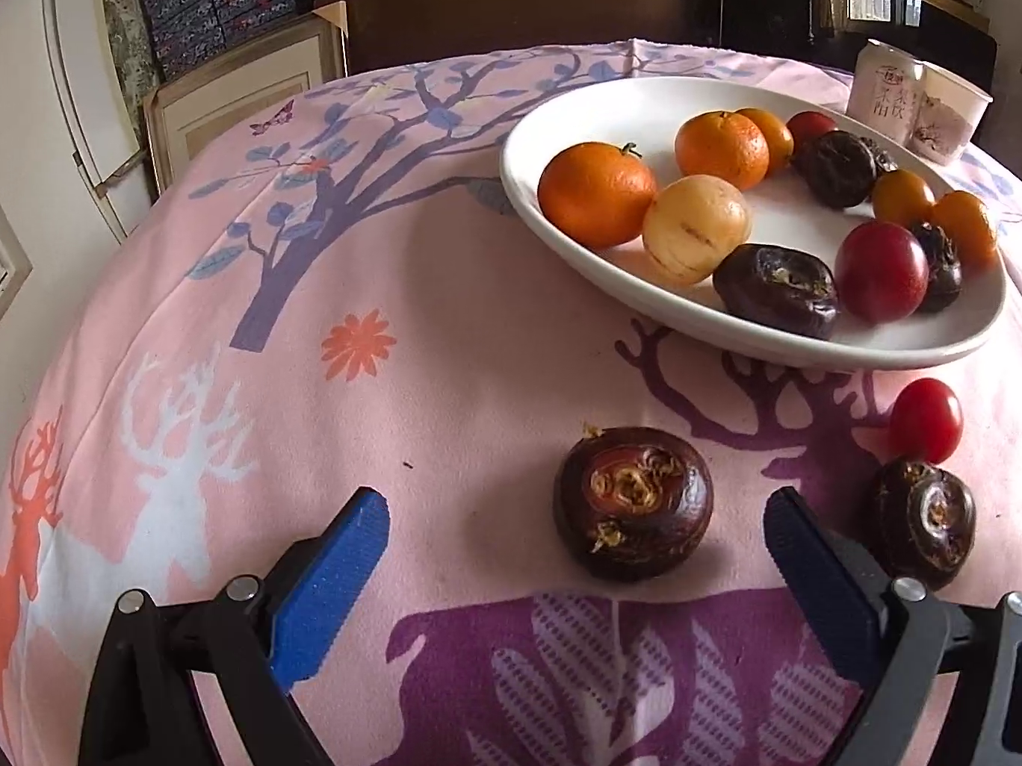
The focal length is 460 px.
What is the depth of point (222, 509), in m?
0.12
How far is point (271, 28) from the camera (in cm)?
70.9
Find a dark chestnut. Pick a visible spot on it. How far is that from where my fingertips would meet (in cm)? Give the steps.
Where the fingertips would meet: at (573, 484), depth ≈ 13.1 cm
Dark chestnut: at (633, 513), depth ≈ 10.4 cm
Forward = object depth - fingertip depth = 10.4 - 13.1 = -2.7 cm
Right of the fingertips ≈ 1.4 cm
Down from the fingertips ≈ 0.0 cm
Total distance = √(forward² + right² + down²) = √((-2.7)² + 1.4² + 0.0²) = 3.0 cm
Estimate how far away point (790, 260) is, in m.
0.14
